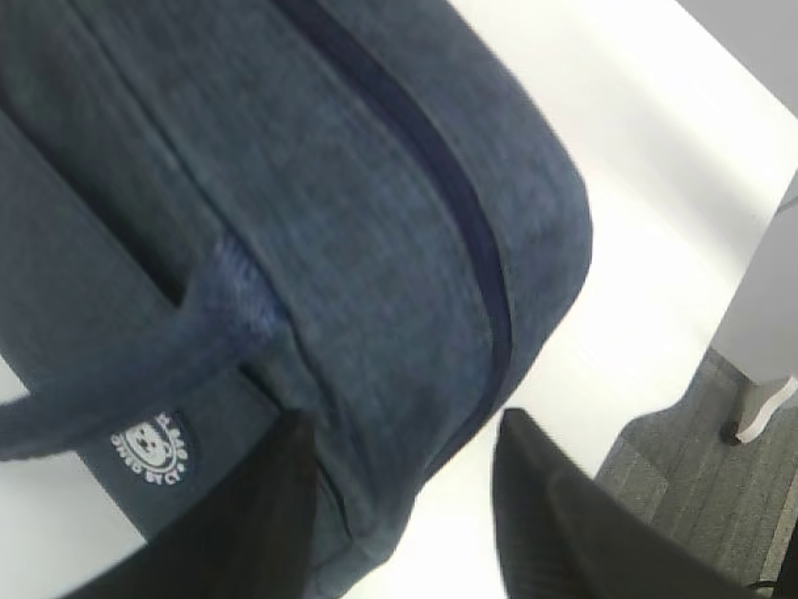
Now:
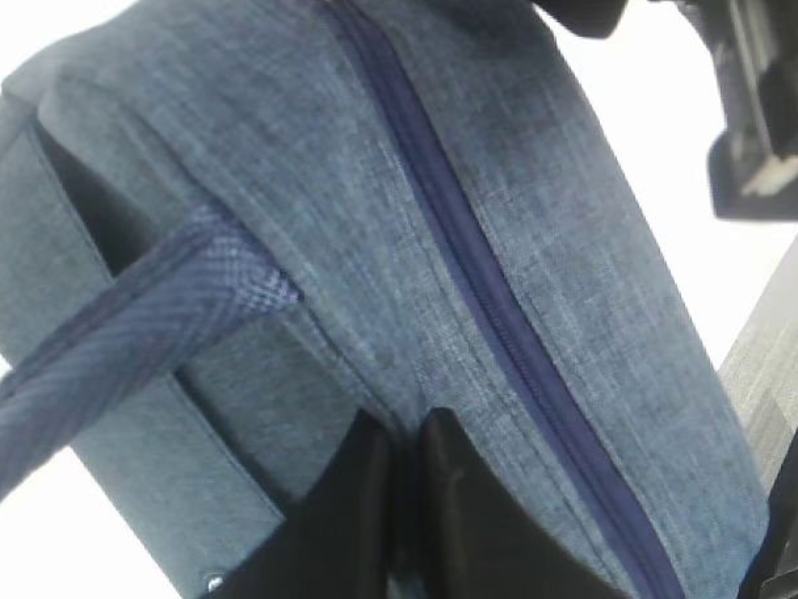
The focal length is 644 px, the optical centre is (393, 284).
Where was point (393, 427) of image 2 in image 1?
on the gripper
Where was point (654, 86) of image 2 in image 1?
[583, 79]
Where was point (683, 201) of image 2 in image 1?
[637, 170]
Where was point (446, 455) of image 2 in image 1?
on the gripper
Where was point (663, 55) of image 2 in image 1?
[588, 57]
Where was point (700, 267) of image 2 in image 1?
[671, 227]
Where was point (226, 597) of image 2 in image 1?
on the gripper
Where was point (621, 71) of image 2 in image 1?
[546, 67]
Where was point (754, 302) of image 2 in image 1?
[746, 262]
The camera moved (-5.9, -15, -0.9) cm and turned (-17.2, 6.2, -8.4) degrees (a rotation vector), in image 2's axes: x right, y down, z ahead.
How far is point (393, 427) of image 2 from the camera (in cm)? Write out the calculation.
Match in image 1: it moves with the camera, so can't triangulate
Depth by eye ≈ 10.7 cm
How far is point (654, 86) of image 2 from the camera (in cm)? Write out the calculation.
Match in image 1: (583, 79)
Lens distortion: small
Without the rotation = (583, 79) rotated by (17.2, -6.2, 8.4) degrees = (578, -122)
Disparity in y = -122 - 86 = -208 px
Pixels from centre = -122 - 284 = -406 px
Depth = (focal length × move down - pixels from centre × move ahead) / disparity = (644 × (-15) - (-406) × (-0.9)) / (-208) = (-9660 - 365.4) / (-208) = -10025.4 / (-208) = 48.2 cm
